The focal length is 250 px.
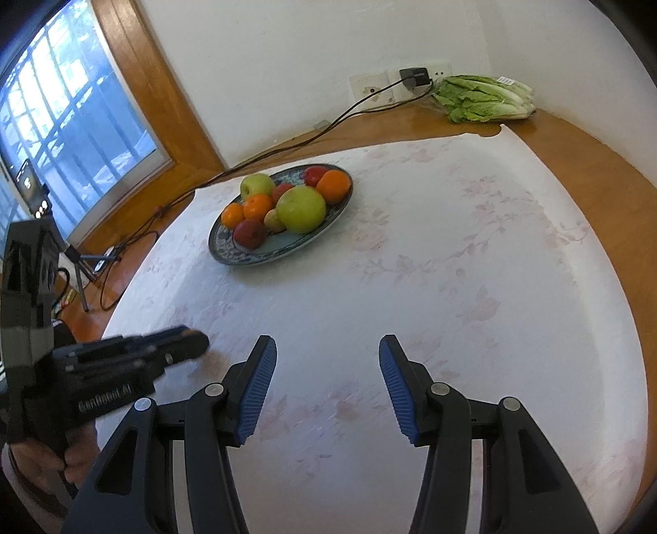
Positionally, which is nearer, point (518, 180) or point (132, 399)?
point (132, 399)

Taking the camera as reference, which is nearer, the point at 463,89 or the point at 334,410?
the point at 334,410

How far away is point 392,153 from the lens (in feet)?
1.01

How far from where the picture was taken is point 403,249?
0.648 feet

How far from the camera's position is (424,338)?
0.15 metres

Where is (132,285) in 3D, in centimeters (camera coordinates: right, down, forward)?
(-31.3, 1.5, 31.5)

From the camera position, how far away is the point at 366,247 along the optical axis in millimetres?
212

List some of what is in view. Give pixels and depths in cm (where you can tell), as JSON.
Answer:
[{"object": "black cable", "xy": [287, 148]}, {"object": "tripod", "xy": [83, 263]}, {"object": "wall plug", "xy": [415, 77], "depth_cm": 37.5}]

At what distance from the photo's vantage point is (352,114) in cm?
48.6

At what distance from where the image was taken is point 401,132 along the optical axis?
36.2cm

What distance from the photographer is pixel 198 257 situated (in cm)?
29.1

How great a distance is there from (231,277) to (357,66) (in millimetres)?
509

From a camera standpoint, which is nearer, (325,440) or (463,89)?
(325,440)

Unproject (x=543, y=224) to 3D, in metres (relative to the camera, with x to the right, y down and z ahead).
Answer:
(0.185, -0.045, 0.159)

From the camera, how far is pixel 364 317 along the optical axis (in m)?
0.17

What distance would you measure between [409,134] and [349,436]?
0.41 meters

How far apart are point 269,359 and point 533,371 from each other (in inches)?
5.83

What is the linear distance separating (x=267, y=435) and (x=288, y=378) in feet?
0.14
